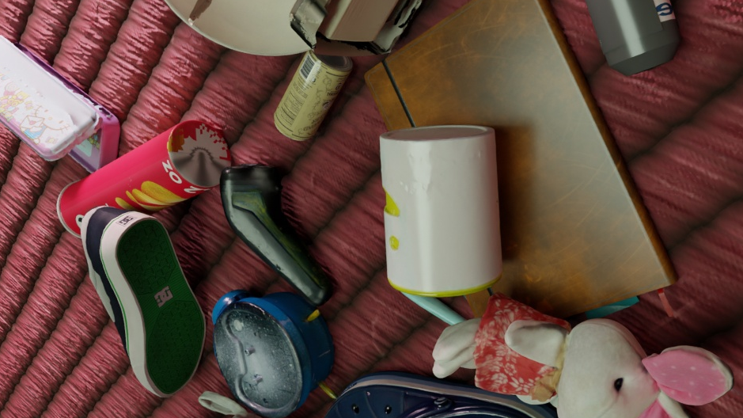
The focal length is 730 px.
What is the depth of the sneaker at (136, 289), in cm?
75.7
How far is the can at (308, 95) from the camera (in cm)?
60.2
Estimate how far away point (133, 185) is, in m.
0.709
